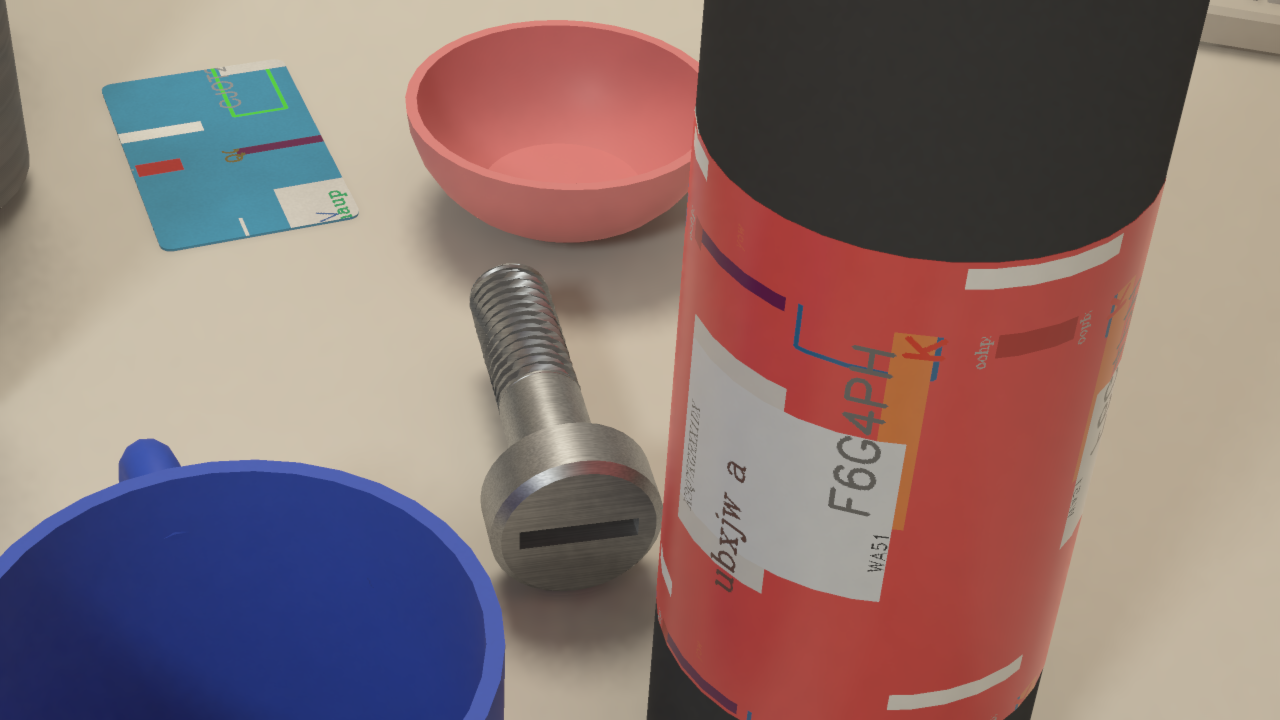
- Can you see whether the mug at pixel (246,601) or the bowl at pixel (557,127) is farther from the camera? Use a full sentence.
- Of the mug at pixel (246,601) and the bowl at pixel (557,127), the one farther from the camera is the bowl.
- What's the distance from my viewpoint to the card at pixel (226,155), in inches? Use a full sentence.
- The distance between the lens and the card at pixel (226,155) is 23.1 inches.
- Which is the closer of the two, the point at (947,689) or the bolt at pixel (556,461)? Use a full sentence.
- Measured from the camera, the closer of the point at (947,689) and the bolt at pixel (556,461) is the point at (947,689).
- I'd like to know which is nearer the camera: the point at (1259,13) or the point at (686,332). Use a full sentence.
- Between the point at (686,332) and the point at (1259,13), the nearer to the camera turns out to be the point at (686,332).
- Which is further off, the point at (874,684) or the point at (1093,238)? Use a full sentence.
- Between the point at (874,684) and the point at (1093,238), the greater distance from the camera belongs to the point at (874,684).
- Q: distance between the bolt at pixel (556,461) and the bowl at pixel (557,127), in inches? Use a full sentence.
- The straight-line distance between the bolt at pixel (556,461) and the bowl at pixel (557,127) is 7.1 inches.
